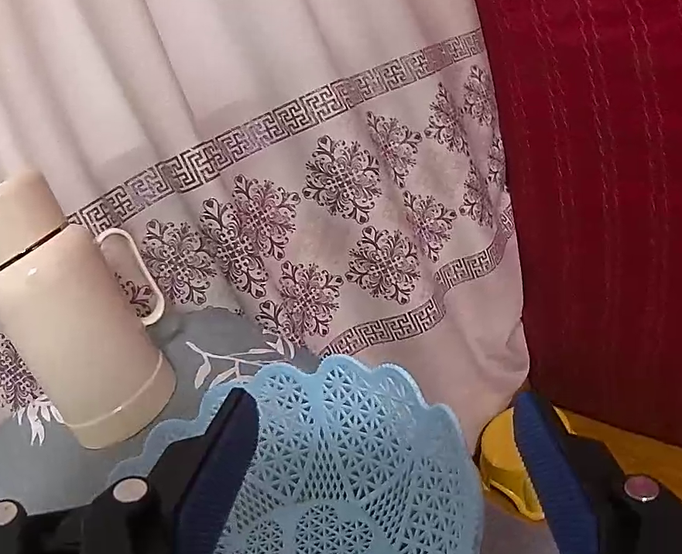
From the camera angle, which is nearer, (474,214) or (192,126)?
(192,126)

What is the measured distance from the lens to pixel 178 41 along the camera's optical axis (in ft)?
1.987

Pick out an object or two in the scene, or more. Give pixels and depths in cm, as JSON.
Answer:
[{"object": "basket", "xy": [361, 456], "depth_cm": 23.6}]

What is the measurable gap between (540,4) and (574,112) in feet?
0.741

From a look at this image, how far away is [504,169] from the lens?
976 mm

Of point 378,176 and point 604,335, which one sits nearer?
point 378,176

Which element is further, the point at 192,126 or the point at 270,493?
the point at 192,126

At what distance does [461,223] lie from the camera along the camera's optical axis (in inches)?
34.98

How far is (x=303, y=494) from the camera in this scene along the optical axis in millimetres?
248

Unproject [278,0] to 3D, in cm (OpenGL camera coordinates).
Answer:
(-10.4, 41.7, -63.3)

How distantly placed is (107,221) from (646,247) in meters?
0.892

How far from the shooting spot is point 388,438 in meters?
0.225

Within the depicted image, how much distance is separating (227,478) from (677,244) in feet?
2.810

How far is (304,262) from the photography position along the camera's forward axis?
30.76 inches

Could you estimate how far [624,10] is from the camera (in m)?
0.608

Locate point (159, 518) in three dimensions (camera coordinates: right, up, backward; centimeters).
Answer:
(-3.2, -4.1, -7.1)

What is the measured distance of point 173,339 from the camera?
512 millimetres

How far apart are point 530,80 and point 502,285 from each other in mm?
438
